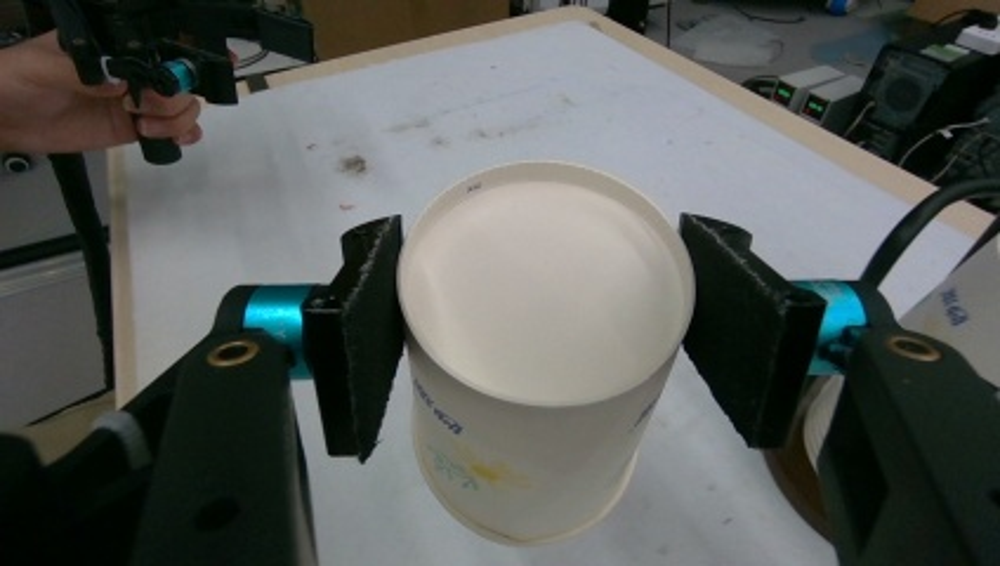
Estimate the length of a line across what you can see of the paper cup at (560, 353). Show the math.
Physical size ≈ 4.4 cm
Opposite edges: (409, 353), (673, 353)
Size in the image = 673 - 409 = 264 px
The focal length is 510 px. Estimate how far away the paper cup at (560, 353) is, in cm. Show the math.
Distance from the camera = focal length × physical size / size in the image = 510 × 4.4 / 264 = 8.5 cm
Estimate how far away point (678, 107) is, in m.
0.474
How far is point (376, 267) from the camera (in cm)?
8.5
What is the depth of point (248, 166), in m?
0.420
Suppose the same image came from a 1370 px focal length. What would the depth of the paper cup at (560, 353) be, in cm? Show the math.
Distance from the camera = focal length × physical size / size in the image = 1370 × 4.4 / 264 = 22.8 cm
